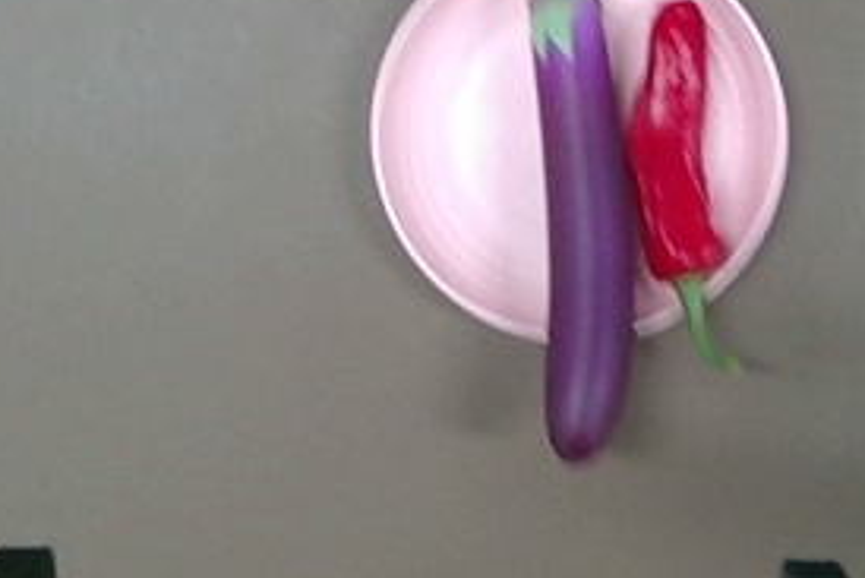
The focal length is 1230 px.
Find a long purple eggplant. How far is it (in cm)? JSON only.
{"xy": [588, 178], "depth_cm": 55.8}
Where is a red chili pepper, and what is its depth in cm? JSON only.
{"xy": [664, 137], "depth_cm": 56.7}
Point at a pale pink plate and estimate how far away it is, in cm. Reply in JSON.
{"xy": [456, 90], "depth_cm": 60.9}
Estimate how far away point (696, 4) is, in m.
0.58
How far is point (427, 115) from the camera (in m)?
0.61
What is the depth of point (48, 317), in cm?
62.1
